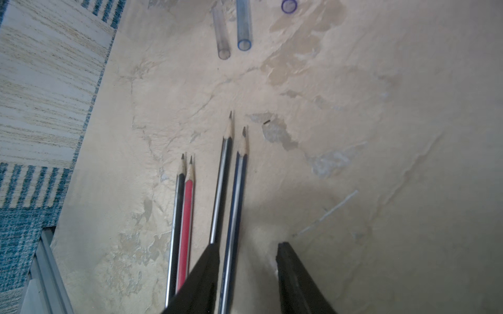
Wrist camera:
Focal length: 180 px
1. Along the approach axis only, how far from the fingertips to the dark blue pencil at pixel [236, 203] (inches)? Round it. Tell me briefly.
I'd say 1 inch.
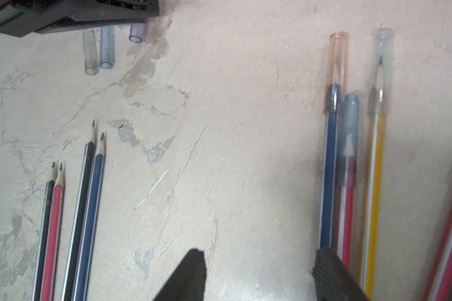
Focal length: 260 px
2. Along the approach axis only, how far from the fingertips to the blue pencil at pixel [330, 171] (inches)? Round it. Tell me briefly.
I'd say 2 inches.
